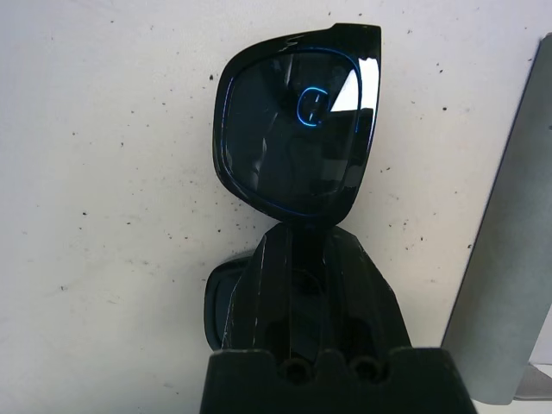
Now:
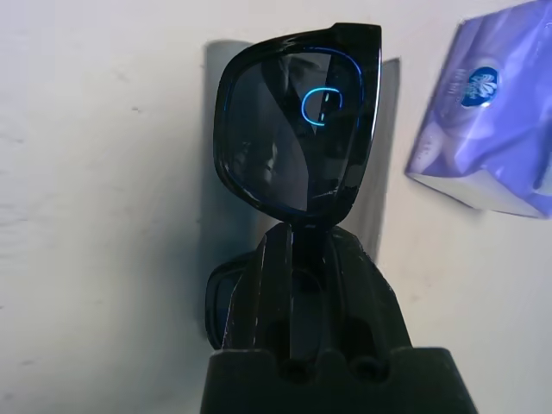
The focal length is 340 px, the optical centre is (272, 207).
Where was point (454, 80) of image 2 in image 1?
out of view
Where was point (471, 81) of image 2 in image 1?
out of view
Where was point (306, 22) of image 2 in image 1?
out of view
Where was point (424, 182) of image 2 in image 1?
out of view
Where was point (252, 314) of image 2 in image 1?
on the gripper
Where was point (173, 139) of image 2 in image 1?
[468, 146]
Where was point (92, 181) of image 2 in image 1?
[374, 183]
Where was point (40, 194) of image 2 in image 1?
hidden
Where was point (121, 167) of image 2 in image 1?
[405, 172]
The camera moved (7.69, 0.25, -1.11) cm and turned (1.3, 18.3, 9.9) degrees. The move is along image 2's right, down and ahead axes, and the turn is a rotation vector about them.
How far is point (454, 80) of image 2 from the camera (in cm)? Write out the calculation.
In image 1: out of view, so can't triangulate
Depth by eye ≈ 23.0 cm
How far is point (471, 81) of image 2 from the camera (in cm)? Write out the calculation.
In image 1: out of view, so can't triangulate
Depth by eye ≈ 21.7 cm
